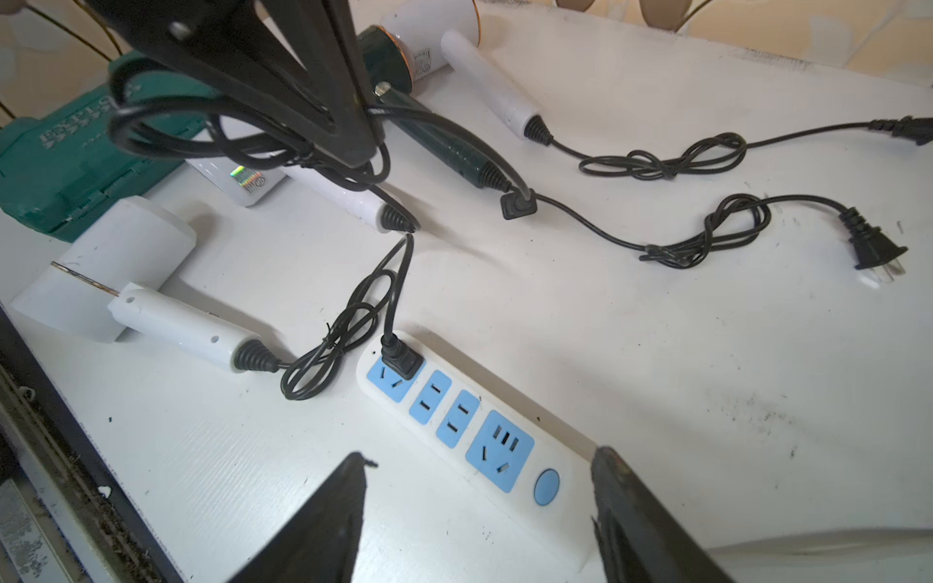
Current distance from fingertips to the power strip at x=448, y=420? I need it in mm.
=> The fingertips are 130 millimetres from the power strip at x=448, y=420.
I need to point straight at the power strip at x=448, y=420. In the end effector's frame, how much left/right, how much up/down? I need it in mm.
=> Aligning the claw with the power strip at x=448, y=420 in the gripper frame takes 16 millimetres to the left and 85 millimetres down.
